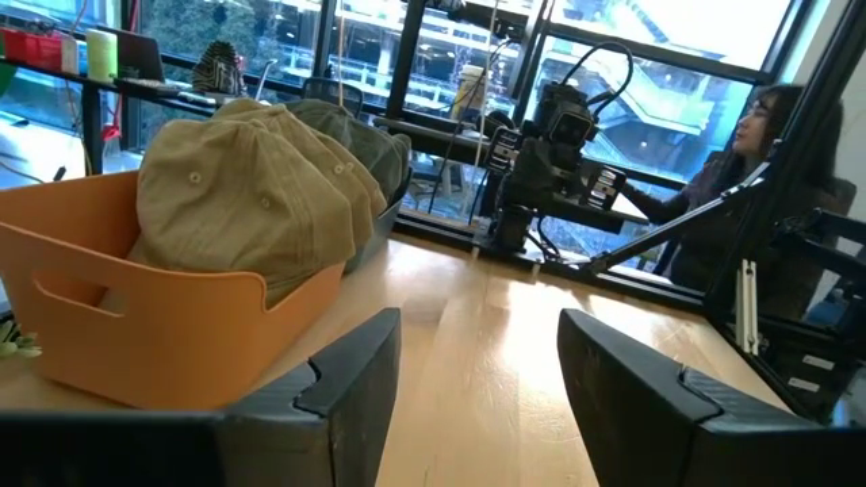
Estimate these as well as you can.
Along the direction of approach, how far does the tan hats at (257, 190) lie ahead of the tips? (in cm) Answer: about 21.0 centimetres
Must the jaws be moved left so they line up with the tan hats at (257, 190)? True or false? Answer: true
